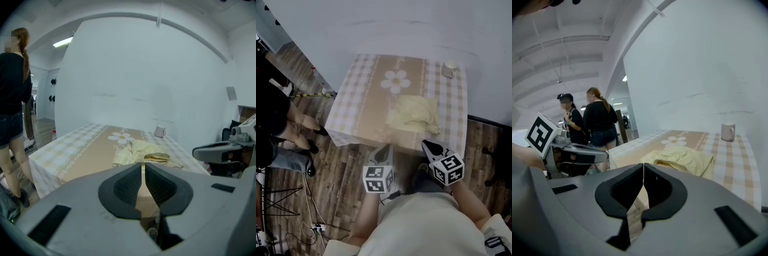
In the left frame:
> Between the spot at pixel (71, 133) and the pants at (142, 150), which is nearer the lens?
Should be the pants at (142, 150).
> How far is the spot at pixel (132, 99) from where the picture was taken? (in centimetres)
Close to 66.1 centimetres.
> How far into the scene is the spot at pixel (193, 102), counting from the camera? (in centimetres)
The depth is 60.1 centimetres.
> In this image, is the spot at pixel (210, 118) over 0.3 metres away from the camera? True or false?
True.
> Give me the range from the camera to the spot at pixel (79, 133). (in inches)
Roughly 19.0 inches from the viewpoint.
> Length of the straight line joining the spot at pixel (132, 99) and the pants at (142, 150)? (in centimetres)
Best guess: 50.6 centimetres.
